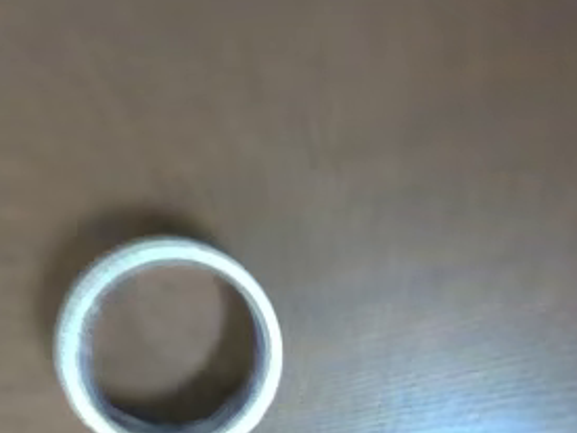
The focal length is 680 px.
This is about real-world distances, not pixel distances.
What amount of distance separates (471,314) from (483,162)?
0.07m

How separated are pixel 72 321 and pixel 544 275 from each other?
0.21 metres

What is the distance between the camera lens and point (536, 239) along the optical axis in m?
0.33

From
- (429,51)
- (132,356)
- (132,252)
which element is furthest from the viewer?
(429,51)

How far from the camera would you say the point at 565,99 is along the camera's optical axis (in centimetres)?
32.9

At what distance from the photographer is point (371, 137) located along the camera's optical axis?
31.2cm

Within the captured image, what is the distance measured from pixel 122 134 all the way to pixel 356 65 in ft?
0.34

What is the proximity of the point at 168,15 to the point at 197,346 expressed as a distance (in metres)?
0.14

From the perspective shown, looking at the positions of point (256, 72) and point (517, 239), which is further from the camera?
point (517, 239)

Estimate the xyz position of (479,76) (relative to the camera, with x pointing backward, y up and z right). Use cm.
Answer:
(-32.1, 5.9, 7.9)

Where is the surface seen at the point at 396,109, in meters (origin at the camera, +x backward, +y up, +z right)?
(-0.314, 0.045, 0.044)

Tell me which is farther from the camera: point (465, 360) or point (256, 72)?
point (465, 360)

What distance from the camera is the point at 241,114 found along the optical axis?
0.985 ft

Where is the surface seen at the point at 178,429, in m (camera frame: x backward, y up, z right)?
(-0.289, -0.094, -0.048)

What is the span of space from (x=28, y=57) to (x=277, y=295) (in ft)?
0.49

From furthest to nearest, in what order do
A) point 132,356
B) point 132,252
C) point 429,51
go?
point 429,51
point 132,356
point 132,252

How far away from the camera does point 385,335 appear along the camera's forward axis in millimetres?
315

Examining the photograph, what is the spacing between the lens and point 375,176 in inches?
12.31

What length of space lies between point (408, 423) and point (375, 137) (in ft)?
0.42

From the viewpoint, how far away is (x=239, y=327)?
0.30 metres

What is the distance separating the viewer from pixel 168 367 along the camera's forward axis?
0.29 m

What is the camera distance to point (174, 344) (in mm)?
295
